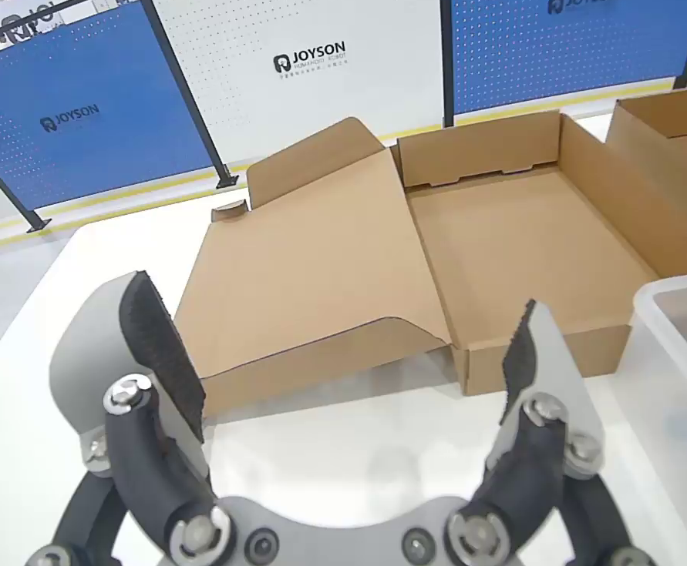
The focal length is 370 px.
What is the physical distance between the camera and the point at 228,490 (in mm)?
273

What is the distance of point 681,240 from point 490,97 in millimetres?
2339

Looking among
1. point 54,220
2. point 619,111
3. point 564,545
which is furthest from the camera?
point 54,220

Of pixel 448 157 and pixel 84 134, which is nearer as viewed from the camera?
pixel 448 157

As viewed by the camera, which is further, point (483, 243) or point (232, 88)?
point (232, 88)

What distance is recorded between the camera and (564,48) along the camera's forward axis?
205.0 cm

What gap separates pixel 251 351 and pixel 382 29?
7.239 ft

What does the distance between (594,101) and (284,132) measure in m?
2.001

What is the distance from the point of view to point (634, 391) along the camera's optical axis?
0.230m

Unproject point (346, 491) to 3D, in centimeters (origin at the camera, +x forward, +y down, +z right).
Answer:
(25.6, 14.8, 0.2)

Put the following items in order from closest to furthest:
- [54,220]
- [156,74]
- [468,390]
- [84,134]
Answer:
[468,390]
[156,74]
[84,134]
[54,220]

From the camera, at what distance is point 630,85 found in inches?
86.75

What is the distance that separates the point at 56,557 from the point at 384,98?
2491 mm

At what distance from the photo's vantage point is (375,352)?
0.822ft

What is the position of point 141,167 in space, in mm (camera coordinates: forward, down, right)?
(2493, -779, -1361)

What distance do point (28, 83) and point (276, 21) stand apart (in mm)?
1493

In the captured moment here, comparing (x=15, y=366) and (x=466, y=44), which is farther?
(x=466, y=44)

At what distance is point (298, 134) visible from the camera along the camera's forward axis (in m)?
2.387

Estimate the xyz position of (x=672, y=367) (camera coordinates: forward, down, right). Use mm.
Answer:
(180, 44, 172)

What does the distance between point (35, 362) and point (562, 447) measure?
20.67 inches

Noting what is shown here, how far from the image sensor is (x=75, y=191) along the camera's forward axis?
2590 mm

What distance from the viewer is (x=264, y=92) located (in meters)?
2.185

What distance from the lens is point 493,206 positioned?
1.443 ft
